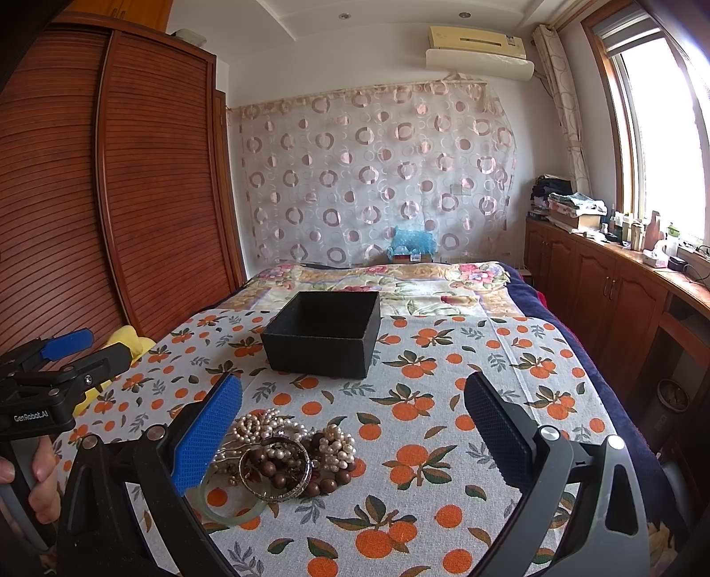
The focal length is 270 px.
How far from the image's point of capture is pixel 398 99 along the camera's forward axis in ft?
5.467

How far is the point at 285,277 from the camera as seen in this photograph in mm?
1473

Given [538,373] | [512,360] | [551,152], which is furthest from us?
[551,152]

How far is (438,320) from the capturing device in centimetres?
40.7

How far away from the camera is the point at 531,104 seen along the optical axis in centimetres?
143.5

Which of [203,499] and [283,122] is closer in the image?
[203,499]

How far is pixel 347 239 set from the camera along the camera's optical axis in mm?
2194

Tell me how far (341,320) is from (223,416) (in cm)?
32.9

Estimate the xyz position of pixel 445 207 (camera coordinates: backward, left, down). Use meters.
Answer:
(-1.968, -0.714, -0.717)

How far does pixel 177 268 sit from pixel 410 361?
109.2cm

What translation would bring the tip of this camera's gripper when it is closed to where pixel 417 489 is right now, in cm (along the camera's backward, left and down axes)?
(-4.6, -5.0, 11.5)

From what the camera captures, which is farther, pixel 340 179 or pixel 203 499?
pixel 340 179

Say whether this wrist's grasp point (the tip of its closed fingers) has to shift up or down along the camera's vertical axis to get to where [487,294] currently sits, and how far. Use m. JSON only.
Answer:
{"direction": "up", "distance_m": 0.057}

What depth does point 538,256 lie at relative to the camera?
1716 mm

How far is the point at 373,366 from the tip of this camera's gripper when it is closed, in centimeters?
20.6

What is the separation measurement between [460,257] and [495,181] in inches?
27.00

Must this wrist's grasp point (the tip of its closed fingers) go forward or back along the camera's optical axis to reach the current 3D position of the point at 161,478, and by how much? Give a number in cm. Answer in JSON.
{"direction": "back", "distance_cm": 8.5}

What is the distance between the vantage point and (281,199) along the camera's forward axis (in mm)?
2129

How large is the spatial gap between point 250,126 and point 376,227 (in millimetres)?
1428

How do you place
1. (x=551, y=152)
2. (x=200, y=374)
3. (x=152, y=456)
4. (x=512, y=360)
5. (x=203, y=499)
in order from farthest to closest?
(x=551, y=152)
(x=200, y=374)
(x=512, y=360)
(x=203, y=499)
(x=152, y=456)

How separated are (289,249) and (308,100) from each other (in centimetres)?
130.5

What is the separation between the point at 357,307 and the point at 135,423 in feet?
1.176

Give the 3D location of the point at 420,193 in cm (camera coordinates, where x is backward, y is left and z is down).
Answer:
(-196.9, -52.1, -82.4)

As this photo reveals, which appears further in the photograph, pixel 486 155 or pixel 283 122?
pixel 283 122

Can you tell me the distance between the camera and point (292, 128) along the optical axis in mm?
1872

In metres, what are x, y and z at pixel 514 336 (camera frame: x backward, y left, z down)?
(-0.345, -0.232, 0.053)

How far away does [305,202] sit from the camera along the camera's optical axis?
211.6cm
